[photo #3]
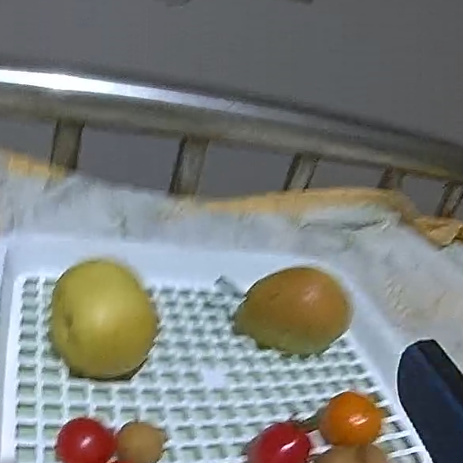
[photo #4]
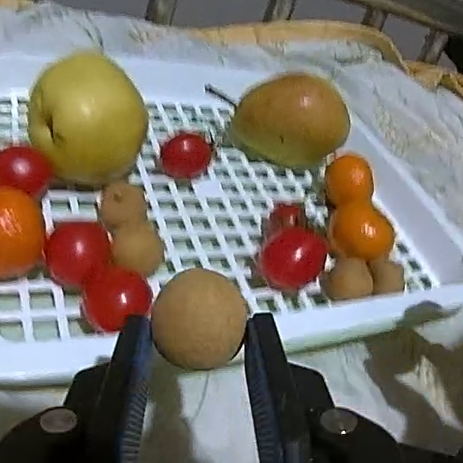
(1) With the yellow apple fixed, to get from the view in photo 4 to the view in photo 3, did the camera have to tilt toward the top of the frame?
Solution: yes
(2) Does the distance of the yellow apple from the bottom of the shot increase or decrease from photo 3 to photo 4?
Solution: increase
